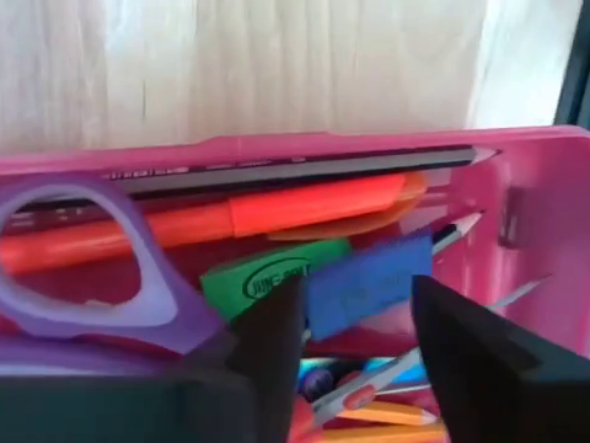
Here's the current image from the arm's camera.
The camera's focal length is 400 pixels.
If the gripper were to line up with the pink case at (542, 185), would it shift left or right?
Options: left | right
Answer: right
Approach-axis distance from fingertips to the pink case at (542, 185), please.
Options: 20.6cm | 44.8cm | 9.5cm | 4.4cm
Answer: 4.4cm
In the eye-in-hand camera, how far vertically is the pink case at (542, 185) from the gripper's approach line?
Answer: Up: 2.0cm.
